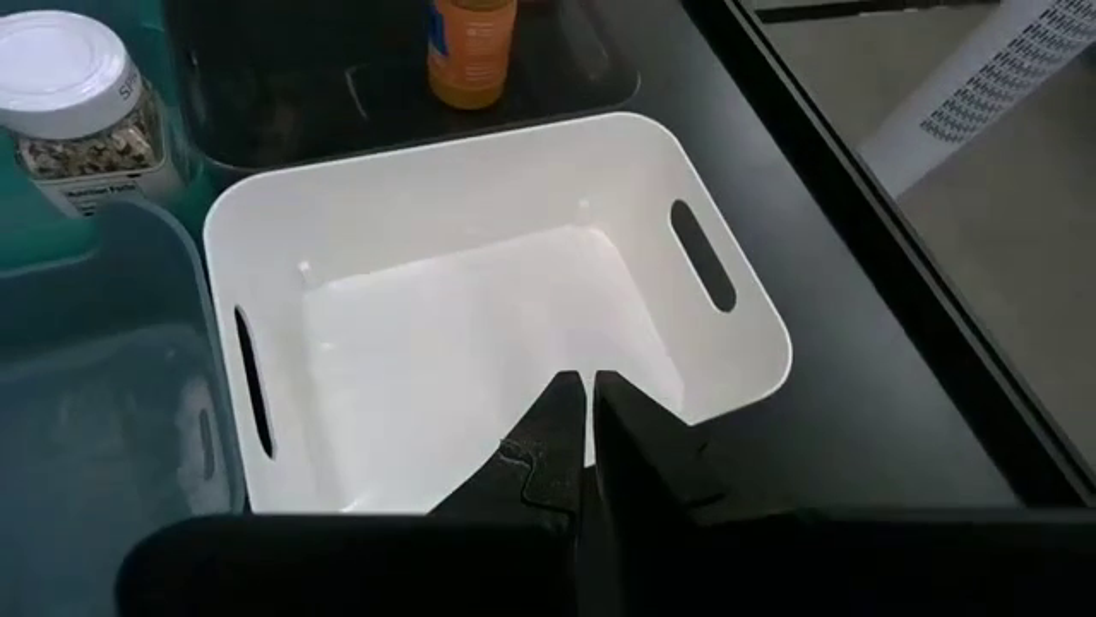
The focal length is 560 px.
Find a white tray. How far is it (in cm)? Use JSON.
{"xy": [497, 293], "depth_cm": 28.8}
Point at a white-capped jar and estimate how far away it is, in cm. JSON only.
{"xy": [71, 95], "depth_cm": 17.2}
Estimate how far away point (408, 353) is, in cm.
26.6
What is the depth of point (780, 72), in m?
0.39
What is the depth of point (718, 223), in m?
0.24
